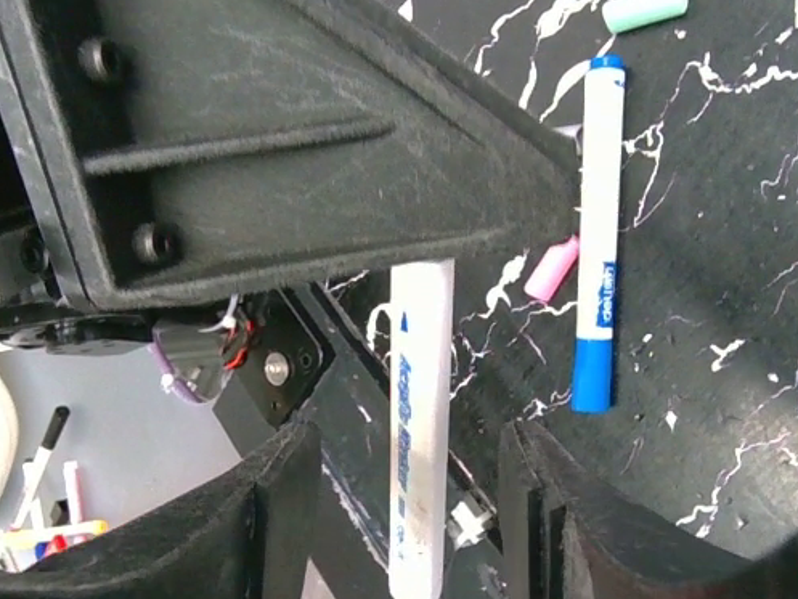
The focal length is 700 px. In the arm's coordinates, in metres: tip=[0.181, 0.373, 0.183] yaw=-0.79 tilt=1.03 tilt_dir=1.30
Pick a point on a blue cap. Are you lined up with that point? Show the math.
Blue cap: at (590, 402)
Where the gripper would land, going straight down: (408, 434)
Offset right in the picture ≈ -0.032 m, ignoring height (the point only appears right of the landing spot because of the viewpoint)
Offset up in the picture ≈ -0.008 m, ignoring height (the point only appears above the landing spot because of the viewpoint)
Picture right, in the arm's axes = (cos(yaw), sin(yaw)) = (cos(-0.79), sin(-0.79)) = (0.704, -0.710)
Picture up, in the arm's axes = (-sin(yaw), cos(yaw)) = (0.710, 0.704)
Move = offset right · picture right + offset up · picture up = -0.032 · (0.704, -0.710) + (-0.008) · (0.710, 0.704) = (-0.028, 0.017) m
New position = tip + move = (0.181, 0.373) + (-0.028, 0.017) = (0.153, 0.390) m
Length of the move = √((-0.028)² + 0.017²) = 0.033 m
Lined up (within 0.02 m)? 0.033 ≥ 0.02, so no
